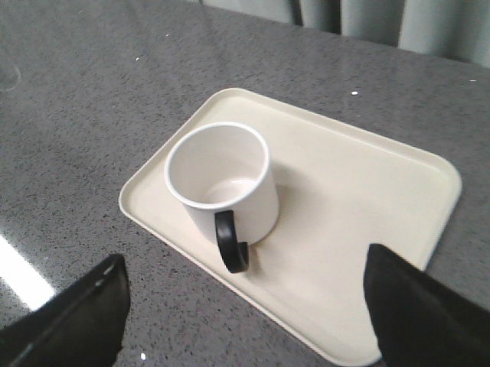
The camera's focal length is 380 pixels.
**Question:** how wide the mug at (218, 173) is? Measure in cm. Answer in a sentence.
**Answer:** The span of the mug at (218, 173) from edge to edge is 8.1 cm.

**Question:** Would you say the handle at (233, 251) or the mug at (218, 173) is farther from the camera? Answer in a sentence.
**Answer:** From the camera's viewpoint, the farther of the handle at (233, 251) and the mug at (218, 173) is the mug.

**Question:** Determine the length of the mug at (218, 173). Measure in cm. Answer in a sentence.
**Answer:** Physically, the mug at (218, 173) is about 11.8 cm in length.

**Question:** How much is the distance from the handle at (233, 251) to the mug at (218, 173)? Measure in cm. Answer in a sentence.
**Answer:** The distance separating the handle at (233, 251) and the mug at (218, 173) is roughly 12.4 cm.

